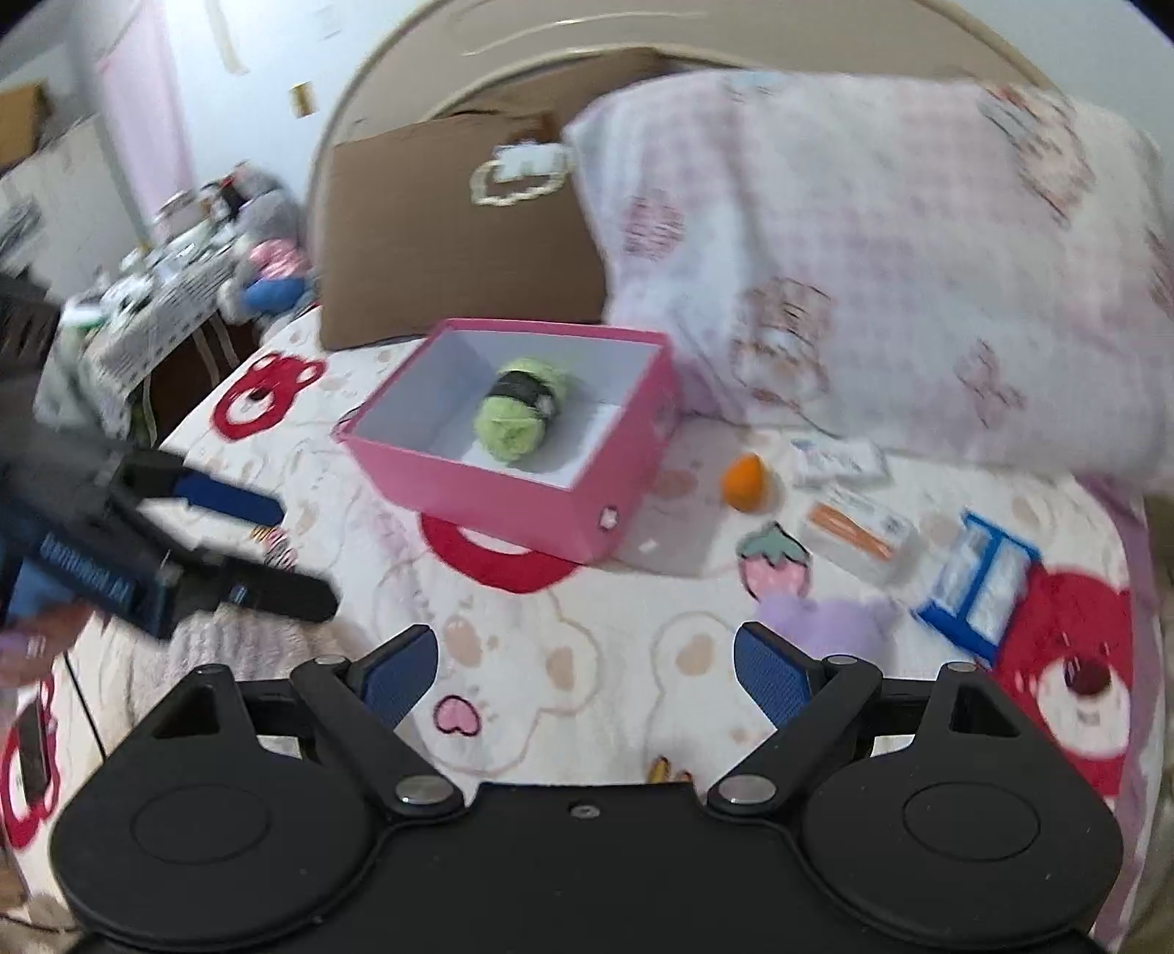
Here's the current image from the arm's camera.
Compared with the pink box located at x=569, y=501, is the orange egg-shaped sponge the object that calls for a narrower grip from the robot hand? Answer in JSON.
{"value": "yes"}

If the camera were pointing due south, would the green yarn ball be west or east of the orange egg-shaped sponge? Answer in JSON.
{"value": "east"}

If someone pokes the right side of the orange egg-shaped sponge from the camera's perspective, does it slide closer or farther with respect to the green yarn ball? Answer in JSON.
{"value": "closer"}

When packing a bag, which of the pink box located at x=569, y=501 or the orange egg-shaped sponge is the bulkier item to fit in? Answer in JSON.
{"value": "the pink box"}

